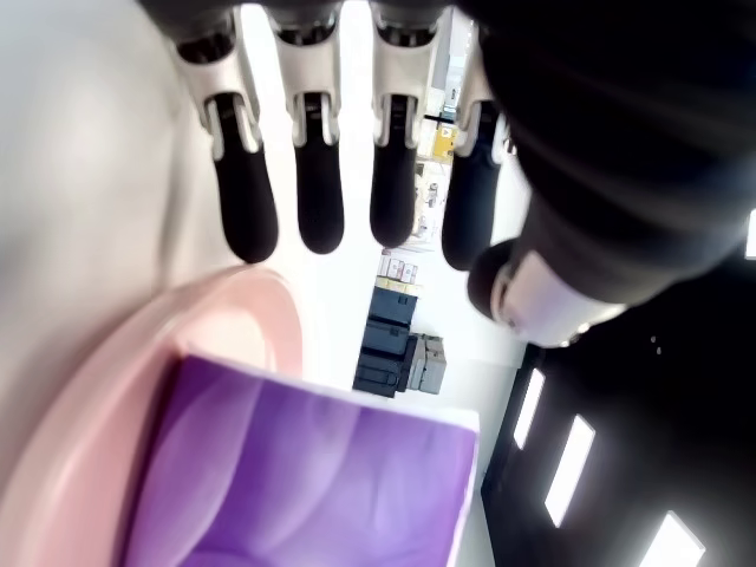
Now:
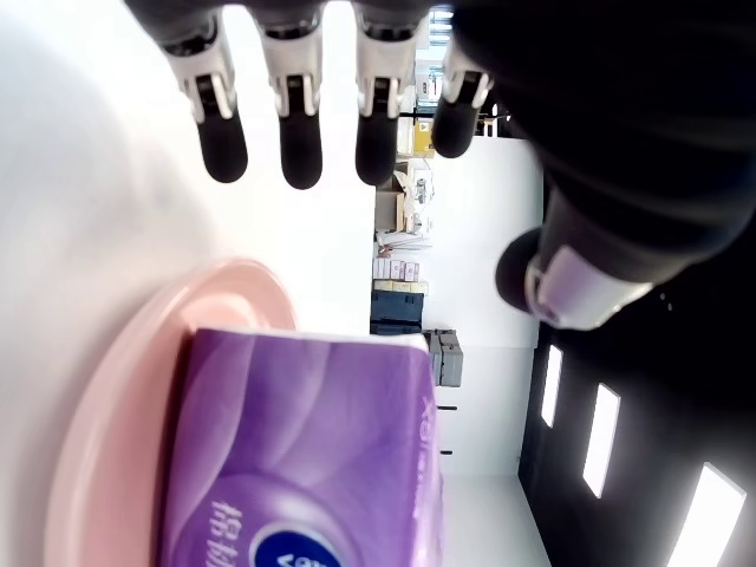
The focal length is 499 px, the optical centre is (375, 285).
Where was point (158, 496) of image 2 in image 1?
[119, 551]
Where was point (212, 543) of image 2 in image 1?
out of view
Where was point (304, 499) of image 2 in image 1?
out of view
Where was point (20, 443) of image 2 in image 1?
out of view
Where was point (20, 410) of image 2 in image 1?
out of view
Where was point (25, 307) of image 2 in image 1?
out of view
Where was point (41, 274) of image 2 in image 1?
out of view
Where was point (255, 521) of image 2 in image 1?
out of view
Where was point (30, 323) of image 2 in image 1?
out of view
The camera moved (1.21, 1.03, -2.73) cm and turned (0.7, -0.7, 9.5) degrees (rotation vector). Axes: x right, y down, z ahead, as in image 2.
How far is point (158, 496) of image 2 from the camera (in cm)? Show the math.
Match in image 1: (119, 551)
Lens distortion: too large to triangulate
Depth ≈ 10.3 cm
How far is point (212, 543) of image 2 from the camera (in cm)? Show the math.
Match in image 1: out of view, so can't triangulate
Depth ≈ 9.5 cm
